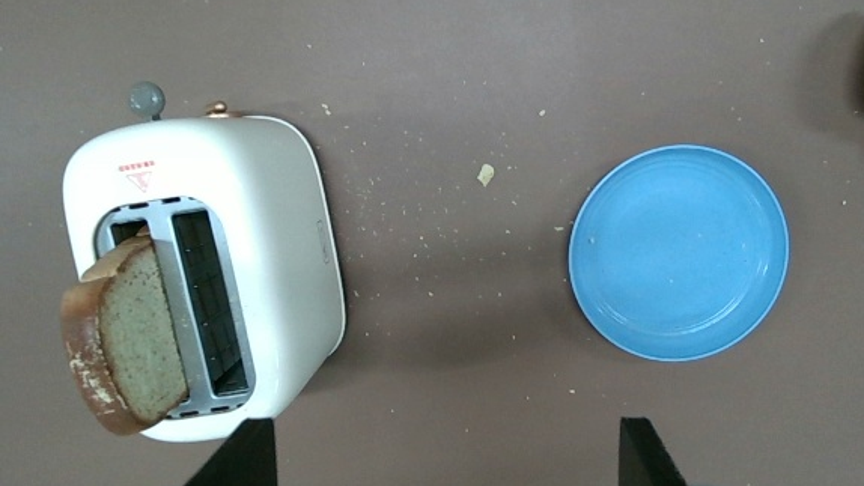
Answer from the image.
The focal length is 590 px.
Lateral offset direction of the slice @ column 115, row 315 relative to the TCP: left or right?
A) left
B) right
A
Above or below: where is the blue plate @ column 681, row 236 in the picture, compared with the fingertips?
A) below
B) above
B
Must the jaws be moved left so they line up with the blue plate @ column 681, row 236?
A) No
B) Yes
A
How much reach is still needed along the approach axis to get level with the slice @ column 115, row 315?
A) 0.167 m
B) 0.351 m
A
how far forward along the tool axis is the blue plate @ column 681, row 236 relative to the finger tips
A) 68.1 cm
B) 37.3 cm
B
